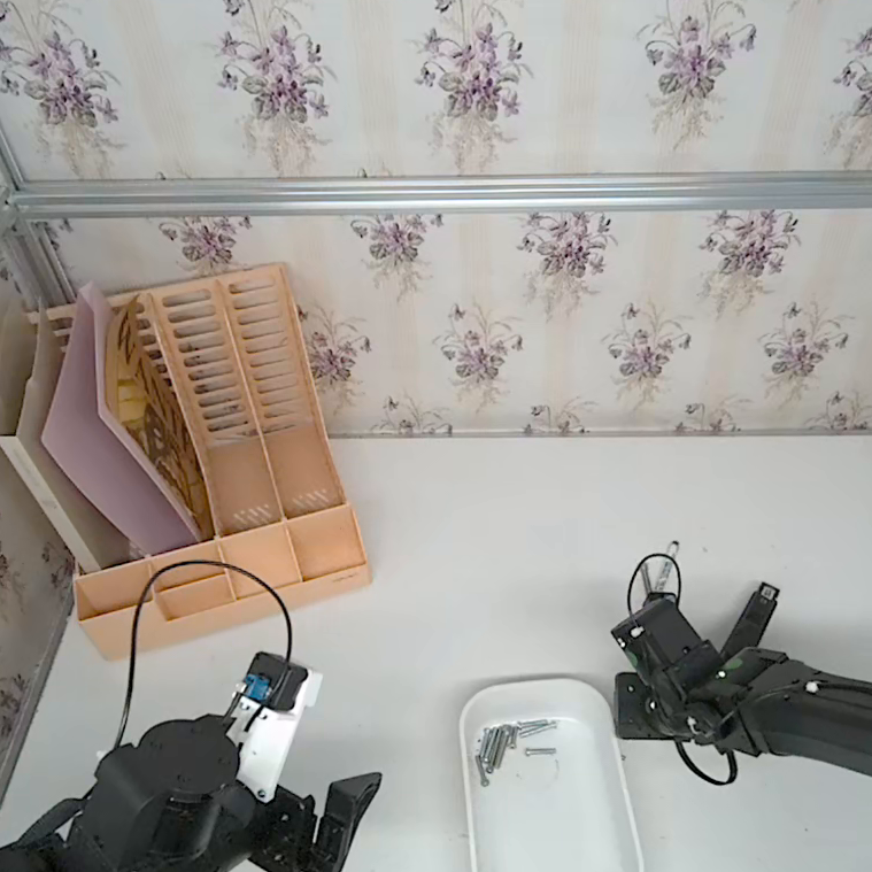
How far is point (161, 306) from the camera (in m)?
1.02
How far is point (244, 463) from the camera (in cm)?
118.5
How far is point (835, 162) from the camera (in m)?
0.98
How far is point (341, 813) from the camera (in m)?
0.57
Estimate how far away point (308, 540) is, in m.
1.04
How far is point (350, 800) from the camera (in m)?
0.56
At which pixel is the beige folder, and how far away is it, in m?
(31, 346), 0.886 m
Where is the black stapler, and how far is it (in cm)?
(763, 602), 101.2 cm
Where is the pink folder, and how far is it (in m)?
(72, 423), 0.839 m
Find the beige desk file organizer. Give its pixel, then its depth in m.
(220, 375), 1.112 m
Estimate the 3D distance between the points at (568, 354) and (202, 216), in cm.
50.1
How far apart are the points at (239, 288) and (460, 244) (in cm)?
28.4
